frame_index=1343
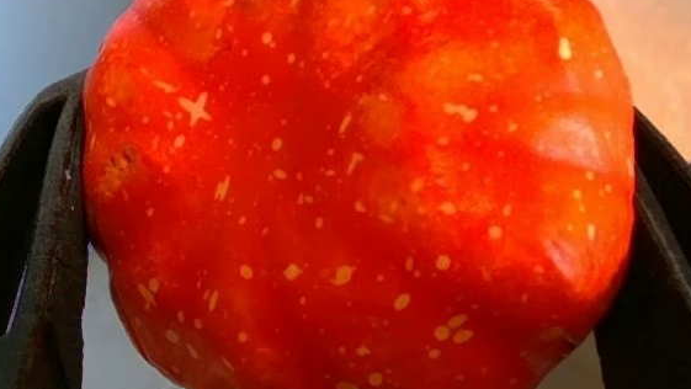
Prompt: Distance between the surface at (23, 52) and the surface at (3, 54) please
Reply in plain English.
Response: The 3D distance between the surface at (23, 52) and the surface at (3, 54) comes to 0.026 metres.

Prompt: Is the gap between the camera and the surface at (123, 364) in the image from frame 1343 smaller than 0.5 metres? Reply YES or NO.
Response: NO

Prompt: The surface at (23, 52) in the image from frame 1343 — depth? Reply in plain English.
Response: The range from the camera to the surface at (23, 52) in the image from frame 1343 is 0.874 metres.

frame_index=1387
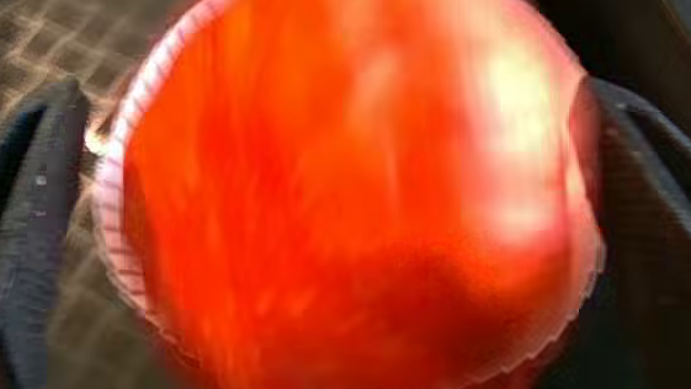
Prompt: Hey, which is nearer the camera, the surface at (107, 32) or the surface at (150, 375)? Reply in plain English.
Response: Comparing the surface at (107, 32) with the surface at (150, 375), the nearer to the camera is the surface at (150, 375).

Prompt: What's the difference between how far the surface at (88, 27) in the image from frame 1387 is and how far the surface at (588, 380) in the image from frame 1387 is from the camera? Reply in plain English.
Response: Relative to the surface at (588, 380) in the image from frame 1387, the surface at (88, 27) in the image from frame 1387 is further back by 0.035 metres.

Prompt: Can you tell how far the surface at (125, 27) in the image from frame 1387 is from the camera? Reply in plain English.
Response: The surface at (125, 27) in the image from frame 1387 has a depth from the camera of 0.209 metres.

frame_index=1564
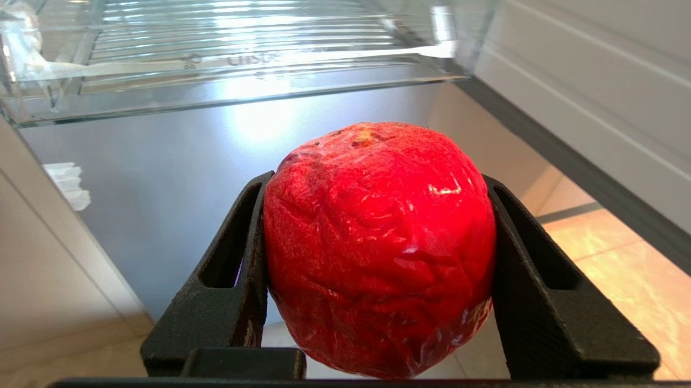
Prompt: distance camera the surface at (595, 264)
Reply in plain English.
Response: From the lens, the surface at (595, 264) is about 1.247 metres away.

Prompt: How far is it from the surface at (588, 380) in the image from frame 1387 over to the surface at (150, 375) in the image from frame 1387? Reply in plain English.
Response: The actual distance between the surface at (588, 380) in the image from frame 1387 and the surface at (150, 375) in the image from frame 1387 is close to 0.092 metres.

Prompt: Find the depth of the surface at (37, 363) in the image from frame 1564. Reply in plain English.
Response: The depth at the surface at (37, 363) in the image from frame 1564 is 0.898 metres.

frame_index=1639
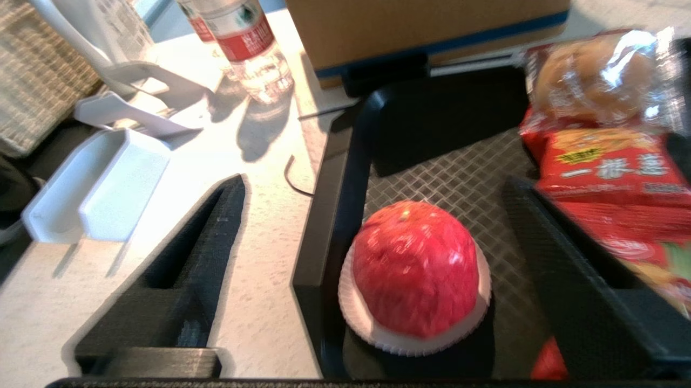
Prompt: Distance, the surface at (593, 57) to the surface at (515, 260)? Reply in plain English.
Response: Straight-line distance, the surface at (593, 57) to the surface at (515, 260): 0.164 metres.

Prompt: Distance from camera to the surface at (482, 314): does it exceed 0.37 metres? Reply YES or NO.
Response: NO

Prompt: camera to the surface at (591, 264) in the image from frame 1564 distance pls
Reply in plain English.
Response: The distance from the camera to the surface at (591, 264) in the image from frame 1564 is 1.245 metres.

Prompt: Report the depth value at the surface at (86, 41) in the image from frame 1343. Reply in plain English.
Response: From the lens, the surface at (86, 41) in the image from frame 1343 is about 0.929 metres away.

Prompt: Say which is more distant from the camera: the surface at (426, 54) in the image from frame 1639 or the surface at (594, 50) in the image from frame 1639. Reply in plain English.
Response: In terms of distance to the camera, between the surface at (426, 54) in the image from frame 1639 and the surface at (594, 50) in the image from frame 1639 the larger belongs to the surface at (426, 54) in the image from frame 1639.

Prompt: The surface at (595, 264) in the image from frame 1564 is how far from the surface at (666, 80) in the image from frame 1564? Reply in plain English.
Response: Straight-line distance, the surface at (666, 80) in the image from frame 1564 to the surface at (595, 264) in the image from frame 1564: 1.258 metres.

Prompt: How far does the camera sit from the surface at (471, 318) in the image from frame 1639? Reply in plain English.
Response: Relative to the camera, the surface at (471, 318) in the image from frame 1639 sits at a depth of 0.226 metres.

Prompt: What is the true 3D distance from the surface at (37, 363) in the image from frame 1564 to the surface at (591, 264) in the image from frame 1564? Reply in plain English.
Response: The surface at (37, 363) in the image from frame 1564 and the surface at (591, 264) in the image from frame 1564 are 1.714 metres apart.

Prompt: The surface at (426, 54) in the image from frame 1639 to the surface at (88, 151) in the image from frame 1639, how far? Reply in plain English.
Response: Going straight from the surface at (426, 54) in the image from frame 1639 to the surface at (88, 151) in the image from frame 1639 covers 0.421 metres.

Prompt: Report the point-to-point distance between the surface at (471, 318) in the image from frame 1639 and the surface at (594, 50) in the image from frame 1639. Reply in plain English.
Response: Between the surface at (471, 318) in the image from frame 1639 and the surface at (594, 50) in the image from frame 1639, the distance is 0.219 metres.

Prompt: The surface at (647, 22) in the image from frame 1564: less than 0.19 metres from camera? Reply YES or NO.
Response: NO

